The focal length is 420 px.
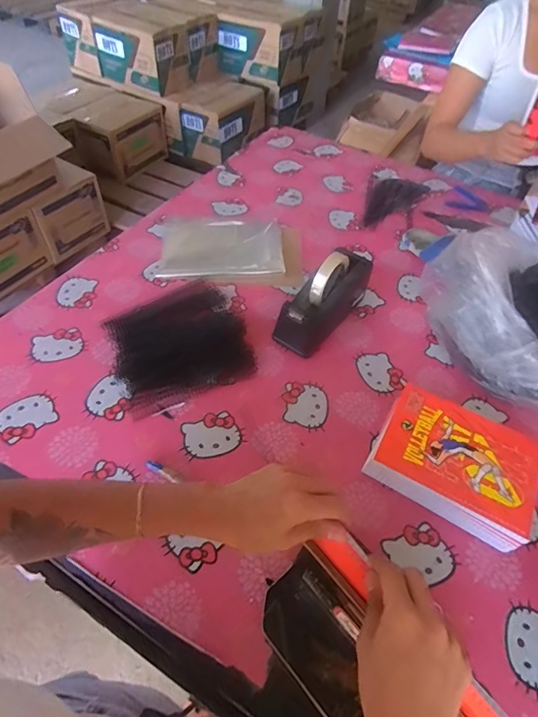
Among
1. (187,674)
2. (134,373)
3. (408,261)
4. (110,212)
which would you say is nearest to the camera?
(187,674)

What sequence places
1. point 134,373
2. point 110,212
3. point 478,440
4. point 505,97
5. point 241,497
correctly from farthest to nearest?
point 110,212, point 505,97, point 134,373, point 478,440, point 241,497

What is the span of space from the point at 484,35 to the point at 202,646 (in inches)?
51.99

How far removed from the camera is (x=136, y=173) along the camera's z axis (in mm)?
2588

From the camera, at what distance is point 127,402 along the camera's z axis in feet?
2.146

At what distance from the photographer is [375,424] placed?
0.655 m

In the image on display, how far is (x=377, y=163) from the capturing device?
1210 millimetres

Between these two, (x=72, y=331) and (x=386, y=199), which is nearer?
(x=72, y=331)

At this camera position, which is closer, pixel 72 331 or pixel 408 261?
pixel 72 331

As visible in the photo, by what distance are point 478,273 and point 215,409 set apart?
459 millimetres

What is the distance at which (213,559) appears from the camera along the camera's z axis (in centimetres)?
52.5

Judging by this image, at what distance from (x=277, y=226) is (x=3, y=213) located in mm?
1348

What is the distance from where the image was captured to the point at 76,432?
62.3 cm

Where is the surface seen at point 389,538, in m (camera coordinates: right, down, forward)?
(0.159, 0.237, 0.553)

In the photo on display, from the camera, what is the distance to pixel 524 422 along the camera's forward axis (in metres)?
0.681

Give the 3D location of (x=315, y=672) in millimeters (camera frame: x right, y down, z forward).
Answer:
(51, 343, 459)

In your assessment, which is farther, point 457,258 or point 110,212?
point 110,212

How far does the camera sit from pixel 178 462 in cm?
60.2

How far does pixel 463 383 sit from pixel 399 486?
0.258 meters

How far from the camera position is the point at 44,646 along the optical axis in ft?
3.948

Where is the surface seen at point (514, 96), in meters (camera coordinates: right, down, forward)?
(0.609, -0.652, 1.042)

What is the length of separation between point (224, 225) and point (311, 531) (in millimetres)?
769

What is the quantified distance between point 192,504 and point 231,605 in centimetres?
18.8
